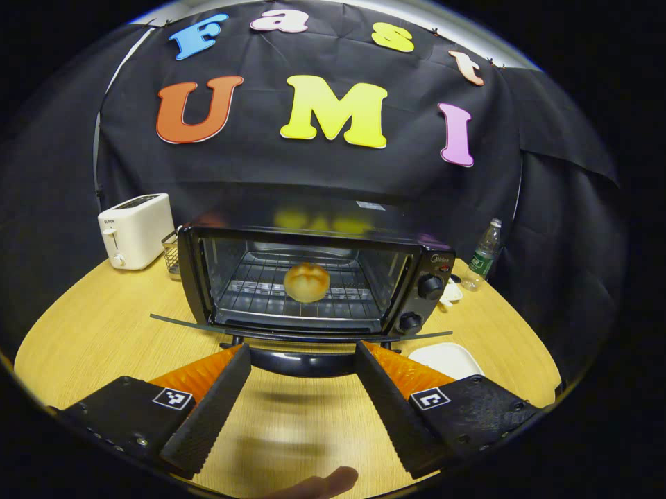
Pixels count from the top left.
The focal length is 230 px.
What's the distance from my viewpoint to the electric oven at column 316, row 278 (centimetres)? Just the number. 28.3
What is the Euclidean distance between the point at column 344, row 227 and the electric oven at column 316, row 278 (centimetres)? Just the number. 9.0
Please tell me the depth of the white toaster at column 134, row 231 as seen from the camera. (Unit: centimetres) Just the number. 31.4
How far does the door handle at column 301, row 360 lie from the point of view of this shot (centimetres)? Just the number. 13.2
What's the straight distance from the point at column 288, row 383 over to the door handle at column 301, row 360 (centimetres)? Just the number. 12.5
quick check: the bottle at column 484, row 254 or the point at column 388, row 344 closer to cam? point at column 388, row 344
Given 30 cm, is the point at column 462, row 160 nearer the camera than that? no
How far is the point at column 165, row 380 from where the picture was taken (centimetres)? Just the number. 6.6
